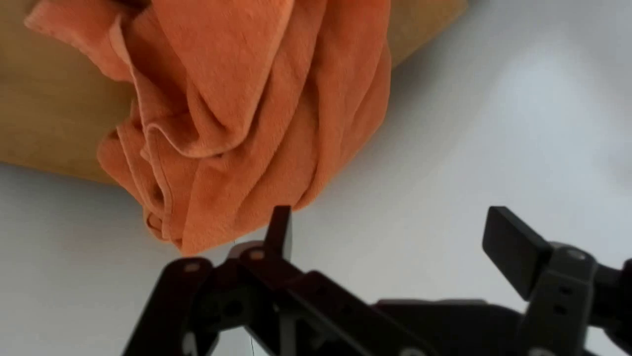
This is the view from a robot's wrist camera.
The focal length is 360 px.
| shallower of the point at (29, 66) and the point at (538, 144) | The point at (29, 66) |
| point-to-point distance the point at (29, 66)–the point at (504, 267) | 41.2 cm |
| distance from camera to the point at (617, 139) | 43.8 cm |
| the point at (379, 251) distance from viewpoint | 49.4 cm |
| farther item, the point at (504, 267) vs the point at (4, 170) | The point at (4, 170) |
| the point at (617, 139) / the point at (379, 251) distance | 31.9 cm |
